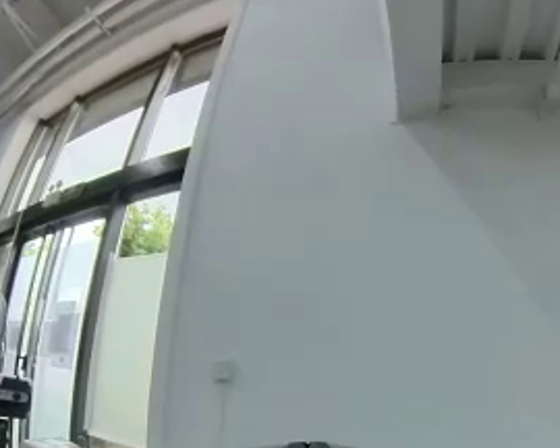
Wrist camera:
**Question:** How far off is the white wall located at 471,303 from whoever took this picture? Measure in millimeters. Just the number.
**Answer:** 979

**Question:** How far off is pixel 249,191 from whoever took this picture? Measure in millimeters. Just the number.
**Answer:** 1584

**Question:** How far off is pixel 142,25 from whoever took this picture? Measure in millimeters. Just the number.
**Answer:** 3389

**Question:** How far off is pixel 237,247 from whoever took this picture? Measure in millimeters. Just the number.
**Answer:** 1454

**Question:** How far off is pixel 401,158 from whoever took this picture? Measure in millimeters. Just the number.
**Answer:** 1365

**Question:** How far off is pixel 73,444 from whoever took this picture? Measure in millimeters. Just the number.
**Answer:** 1436

